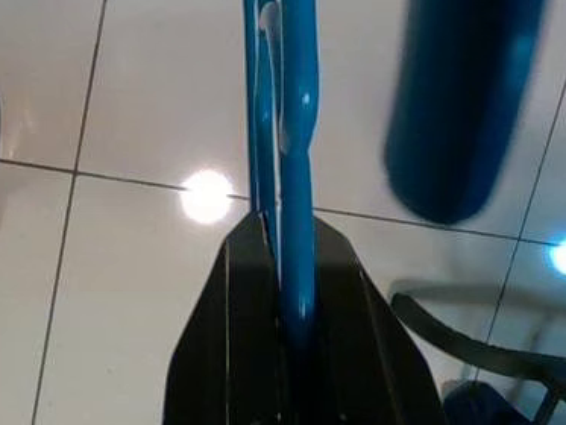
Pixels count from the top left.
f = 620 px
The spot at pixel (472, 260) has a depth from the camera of 77.4 centimetres.
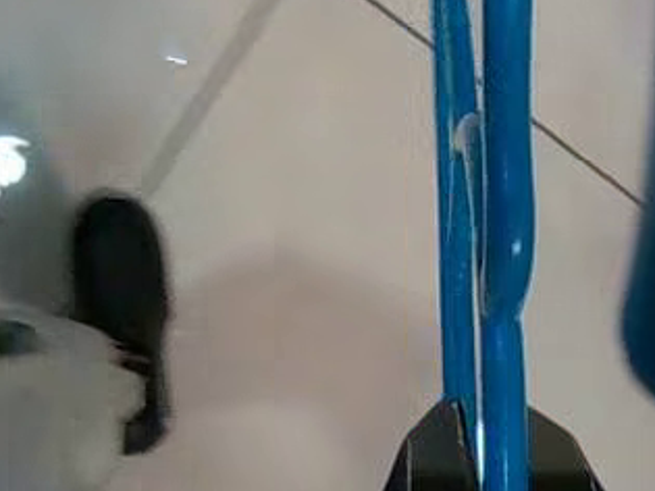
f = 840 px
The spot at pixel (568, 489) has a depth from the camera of 7.8 centimetres.
